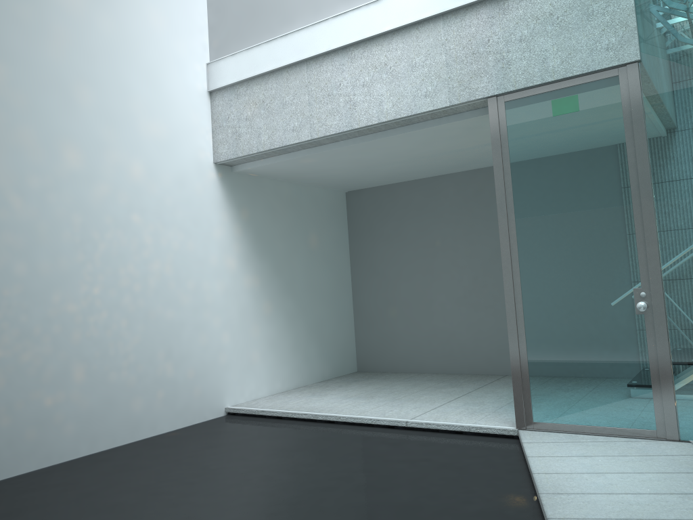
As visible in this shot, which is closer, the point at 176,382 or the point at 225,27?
the point at 176,382

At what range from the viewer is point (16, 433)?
3.55 metres

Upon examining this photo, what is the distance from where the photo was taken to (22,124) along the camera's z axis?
12.4 feet

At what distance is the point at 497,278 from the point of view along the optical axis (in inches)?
226

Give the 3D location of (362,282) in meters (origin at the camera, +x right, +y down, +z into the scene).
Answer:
(0.18, 0.47, 6.60)

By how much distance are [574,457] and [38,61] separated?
13.0 feet

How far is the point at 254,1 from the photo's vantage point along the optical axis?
4.93 metres

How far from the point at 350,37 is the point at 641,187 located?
223 cm

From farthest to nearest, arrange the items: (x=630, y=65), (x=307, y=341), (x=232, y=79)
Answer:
1. (x=307, y=341)
2. (x=232, y=79)
3. (x=630, y=65)

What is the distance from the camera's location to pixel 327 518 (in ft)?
8.33

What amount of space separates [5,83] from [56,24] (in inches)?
24.0

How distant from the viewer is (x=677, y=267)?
3.17m

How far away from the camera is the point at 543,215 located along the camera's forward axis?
141 inches

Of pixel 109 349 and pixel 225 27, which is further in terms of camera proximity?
pixel 225 27

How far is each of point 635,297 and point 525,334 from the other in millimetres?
652

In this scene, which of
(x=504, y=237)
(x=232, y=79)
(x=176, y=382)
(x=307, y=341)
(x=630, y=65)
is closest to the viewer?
(x=630, y=65)

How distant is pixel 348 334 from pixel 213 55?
318cm

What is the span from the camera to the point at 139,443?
4.12 meters

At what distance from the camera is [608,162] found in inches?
133

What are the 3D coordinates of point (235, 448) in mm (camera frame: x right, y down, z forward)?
(-709, 1333, 3821)

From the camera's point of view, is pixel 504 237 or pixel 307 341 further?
pixel 307 341

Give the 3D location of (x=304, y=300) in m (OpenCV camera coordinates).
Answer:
(-0.42, 0.61, 5.95)

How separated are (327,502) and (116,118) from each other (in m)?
3.06
